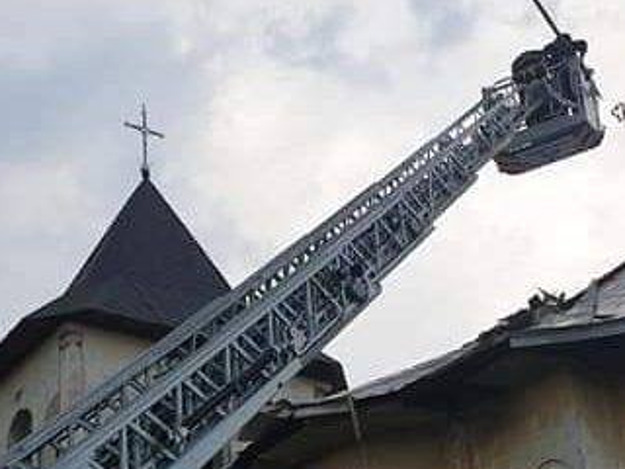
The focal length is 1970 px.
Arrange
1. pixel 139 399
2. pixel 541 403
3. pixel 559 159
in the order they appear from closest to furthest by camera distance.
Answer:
pixel 139 399 → pixel 541 403 → pixel 559 159

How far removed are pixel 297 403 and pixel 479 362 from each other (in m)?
1.97

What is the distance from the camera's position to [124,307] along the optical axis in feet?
99.1

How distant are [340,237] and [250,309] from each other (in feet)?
7.02

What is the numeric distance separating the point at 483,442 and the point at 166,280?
46.8 ft

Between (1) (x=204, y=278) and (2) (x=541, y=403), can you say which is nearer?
(2) (x=541, y=403)

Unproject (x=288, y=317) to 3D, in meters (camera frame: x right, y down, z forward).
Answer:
(-0.21, 0.72, 16.99)

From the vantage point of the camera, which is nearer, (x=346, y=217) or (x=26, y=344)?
(x=346, y=217)

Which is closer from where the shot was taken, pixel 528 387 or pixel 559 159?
pixel 528 387

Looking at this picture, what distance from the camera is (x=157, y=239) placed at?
3313cm

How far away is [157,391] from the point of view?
14782 millimetres

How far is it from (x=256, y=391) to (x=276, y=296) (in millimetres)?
1166

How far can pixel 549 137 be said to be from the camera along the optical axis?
78.3 feet

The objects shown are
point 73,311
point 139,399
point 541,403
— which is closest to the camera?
point 139,399

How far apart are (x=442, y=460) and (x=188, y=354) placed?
3.63m

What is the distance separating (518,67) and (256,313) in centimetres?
863

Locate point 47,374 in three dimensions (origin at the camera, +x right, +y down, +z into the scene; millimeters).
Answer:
(-4063, 2145, 30046)

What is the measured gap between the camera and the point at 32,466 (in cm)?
1419

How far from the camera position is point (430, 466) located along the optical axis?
18561mm

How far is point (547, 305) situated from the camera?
18479mm

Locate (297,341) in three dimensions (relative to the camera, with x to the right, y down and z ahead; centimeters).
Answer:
(-13, 91, 1688)

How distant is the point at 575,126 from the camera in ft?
77.6

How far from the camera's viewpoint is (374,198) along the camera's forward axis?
63.8 feet
